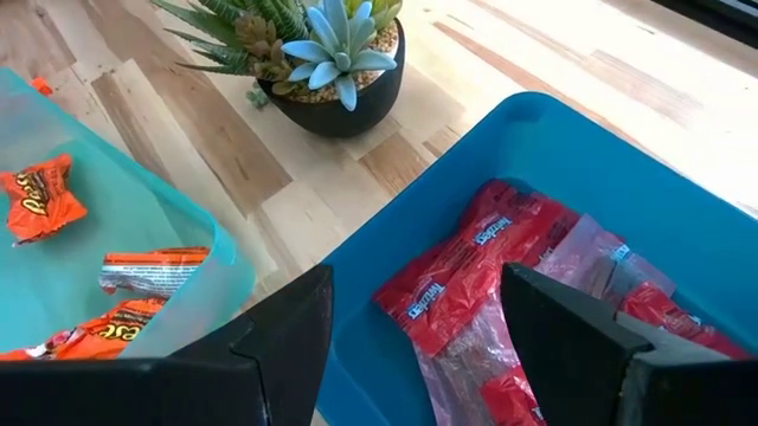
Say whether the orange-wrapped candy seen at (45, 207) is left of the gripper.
Yes

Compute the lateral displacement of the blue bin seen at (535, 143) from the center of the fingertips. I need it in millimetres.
It's 75 millimetres to the right.

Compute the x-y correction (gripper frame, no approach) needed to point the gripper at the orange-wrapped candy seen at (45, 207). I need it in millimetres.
The alignment correction needed for the orange-wrapped candy seen at (45, 207) in the gripper frame is 258 millimetres to the left and 37 millimetres down.

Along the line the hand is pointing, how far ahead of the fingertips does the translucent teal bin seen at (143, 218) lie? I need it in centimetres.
Roughly 16.6 centimetres.

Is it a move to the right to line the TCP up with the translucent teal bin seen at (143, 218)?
No

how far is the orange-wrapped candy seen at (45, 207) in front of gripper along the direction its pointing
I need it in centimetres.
The orange-wrapped candy seen at (45, 207) is 16.3 centimetres ahead.

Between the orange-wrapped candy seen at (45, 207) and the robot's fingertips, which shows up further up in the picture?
The orange-wrapped candy seen at (45, 207) is further up in the picture.

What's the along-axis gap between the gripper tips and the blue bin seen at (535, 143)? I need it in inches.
The blue bin seen at (535, 143): 5.0 inches.

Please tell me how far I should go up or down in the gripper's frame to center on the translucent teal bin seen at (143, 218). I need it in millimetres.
In gripper coordinates, the vertical correction needed to align with the translucent teal bin seen at (143, 218) is 47 millimetres down.

